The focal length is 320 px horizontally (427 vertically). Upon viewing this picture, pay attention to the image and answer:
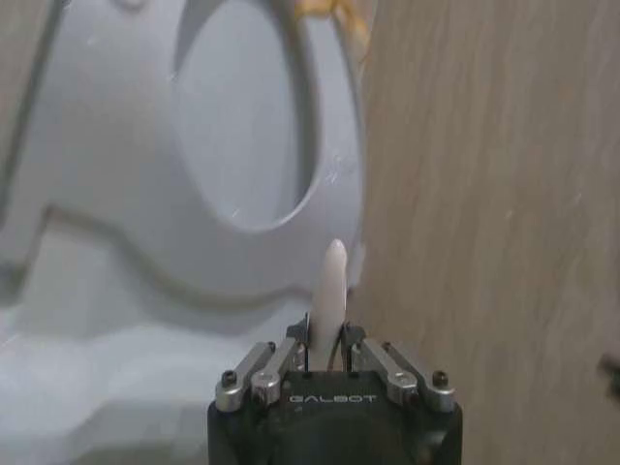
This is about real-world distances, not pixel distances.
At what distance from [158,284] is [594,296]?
618 mm

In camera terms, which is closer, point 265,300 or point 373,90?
point 265,300

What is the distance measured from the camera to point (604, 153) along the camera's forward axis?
509 mm

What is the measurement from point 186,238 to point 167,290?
0.154ft

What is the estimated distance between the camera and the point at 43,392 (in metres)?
0.236

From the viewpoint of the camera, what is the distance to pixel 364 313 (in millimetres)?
794

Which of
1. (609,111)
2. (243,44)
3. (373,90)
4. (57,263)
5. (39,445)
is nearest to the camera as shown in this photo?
(39,445)

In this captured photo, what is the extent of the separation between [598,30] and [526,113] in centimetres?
14.0

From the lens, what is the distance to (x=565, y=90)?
0.570 meters

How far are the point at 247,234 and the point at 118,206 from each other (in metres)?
0.128

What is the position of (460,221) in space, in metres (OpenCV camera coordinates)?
(0.318, -0.024, 0.664)

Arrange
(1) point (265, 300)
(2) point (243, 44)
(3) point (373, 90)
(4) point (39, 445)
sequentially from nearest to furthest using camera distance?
(4) point (39, 445), (1) point (265, 300), (2) point (243, 44), (3) point (373, 90)

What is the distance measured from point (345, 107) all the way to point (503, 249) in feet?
1.213

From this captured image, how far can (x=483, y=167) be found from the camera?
652mm

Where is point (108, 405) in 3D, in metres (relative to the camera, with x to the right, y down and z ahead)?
(-0.173, 0.108, 0.265)

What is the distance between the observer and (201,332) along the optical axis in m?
0.369

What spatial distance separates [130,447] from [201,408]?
0.211ft

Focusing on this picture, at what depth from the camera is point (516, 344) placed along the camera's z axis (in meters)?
0.540

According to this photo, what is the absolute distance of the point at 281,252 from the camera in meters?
0.395

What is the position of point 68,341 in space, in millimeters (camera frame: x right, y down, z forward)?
(-216, 70, 278)

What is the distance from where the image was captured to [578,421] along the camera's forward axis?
46.1cm

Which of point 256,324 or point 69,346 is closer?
point 69,346

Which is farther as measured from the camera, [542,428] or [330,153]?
[542,428]
